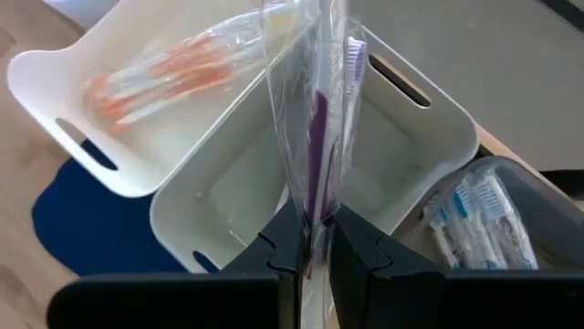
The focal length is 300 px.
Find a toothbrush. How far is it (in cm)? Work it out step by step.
Position in the image: (505, 228)
Opposite edges: (490, 232), (519, 216)
Size in pixels = sqrt((519 - 490)**2 + (232 - 216)**2) = 33 px
Actual size ~ 2.1 cm
Distance from the camera = focal length * actual size / size in pixels = 300 * 2.1 / 33 = 19.1 cm
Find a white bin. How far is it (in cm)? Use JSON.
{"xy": [416, 143], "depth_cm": 25.6}
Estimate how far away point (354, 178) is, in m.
0.264
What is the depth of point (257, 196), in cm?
26.4
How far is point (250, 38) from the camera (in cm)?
20.9
